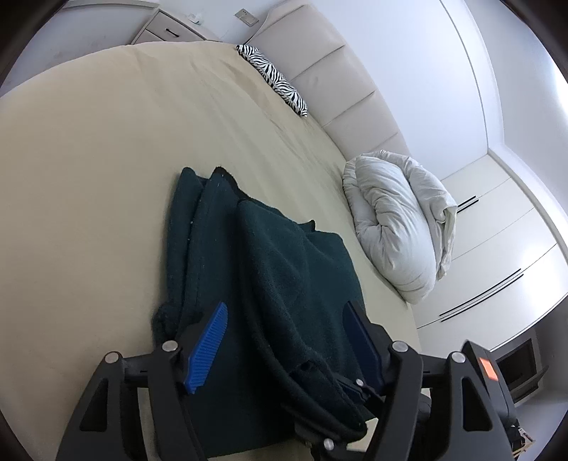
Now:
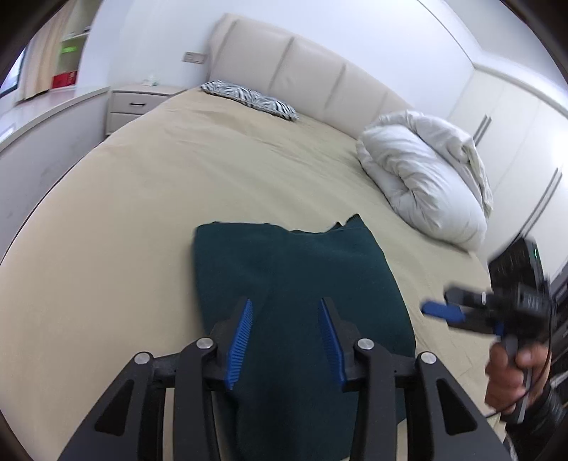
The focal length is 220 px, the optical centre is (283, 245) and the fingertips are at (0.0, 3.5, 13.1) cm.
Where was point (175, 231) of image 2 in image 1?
[170, 162]
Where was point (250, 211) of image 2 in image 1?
[242, 175]
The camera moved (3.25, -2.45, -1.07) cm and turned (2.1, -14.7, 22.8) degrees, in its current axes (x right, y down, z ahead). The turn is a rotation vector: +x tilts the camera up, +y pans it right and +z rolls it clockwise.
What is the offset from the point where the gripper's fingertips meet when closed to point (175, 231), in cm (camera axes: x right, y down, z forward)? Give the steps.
Match in image 1: (170, 162)
Lens distortion: too large to triangulate
Depth by eye ~ 22.5 cm
Right of the camera ~ -12.1 cm
Down from the camera ~ -1.6 cm
Offset = (right, down, depth) - fingertips = (-12.1, -1.6, 22.5) - (0.0, 3.5, 13.1) = (-12.1, -5.1, 9.4) cm
Would the fingertips close on that exact spot? no
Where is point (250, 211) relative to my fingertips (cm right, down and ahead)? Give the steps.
Match in image 1: (242, 175)
Lens distortion: too large to triangulate
Depth by eye ~ 31.1 cm
Right of the camera ~ -4.8 cm
Down from the camera ~ -4.9 cm
Offset = (right, down, depth) - fingertips = (-4.8, -4.9, 31.1) - (0.0, 3.5, 13.1) = (-4.8, -8.4, 18.0) cm
Would the fingertips close on that exact spot? no
